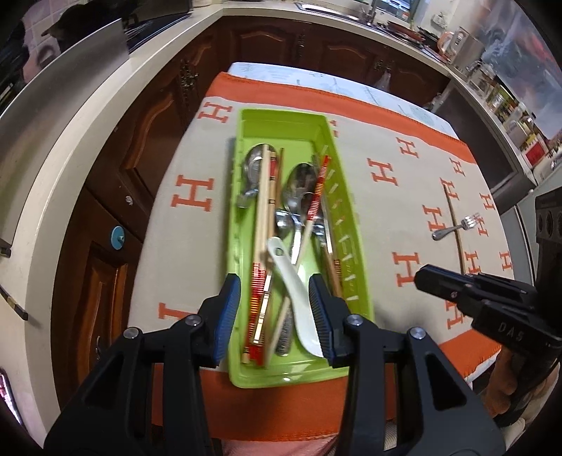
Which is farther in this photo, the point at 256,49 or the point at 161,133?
the point at 256,49

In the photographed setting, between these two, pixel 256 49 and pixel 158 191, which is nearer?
pixel 158 191

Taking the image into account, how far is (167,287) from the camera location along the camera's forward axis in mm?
186

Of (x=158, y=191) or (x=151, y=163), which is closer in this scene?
(x=158, y=191)

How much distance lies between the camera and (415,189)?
293mm

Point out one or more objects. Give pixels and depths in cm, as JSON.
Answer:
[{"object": "white ceramic spoon", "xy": [295, 295], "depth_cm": 18.8}, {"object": "single dark chopstick", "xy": [455, 223], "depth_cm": 27.7}, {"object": "green tray", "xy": [299, 372], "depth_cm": 15.4}, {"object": "beige cloth", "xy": [386, 210], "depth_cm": 26.5}]

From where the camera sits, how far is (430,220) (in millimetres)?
271

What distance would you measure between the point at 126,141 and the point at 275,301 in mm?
314

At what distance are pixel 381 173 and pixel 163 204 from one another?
11.83 inches

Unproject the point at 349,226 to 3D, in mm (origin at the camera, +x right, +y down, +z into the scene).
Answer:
(72, 6, 204)

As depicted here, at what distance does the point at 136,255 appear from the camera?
326 millimetres

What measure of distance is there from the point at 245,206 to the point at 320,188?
0.09 m

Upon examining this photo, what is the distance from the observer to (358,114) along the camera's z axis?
35.8cm

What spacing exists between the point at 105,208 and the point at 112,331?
189mm

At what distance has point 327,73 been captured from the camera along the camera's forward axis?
2.564 ft

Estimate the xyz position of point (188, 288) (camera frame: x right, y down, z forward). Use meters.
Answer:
(-0.084, 0.066, 0.190)

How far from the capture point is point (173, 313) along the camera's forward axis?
0.579 feet

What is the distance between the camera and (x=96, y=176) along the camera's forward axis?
0.20 m
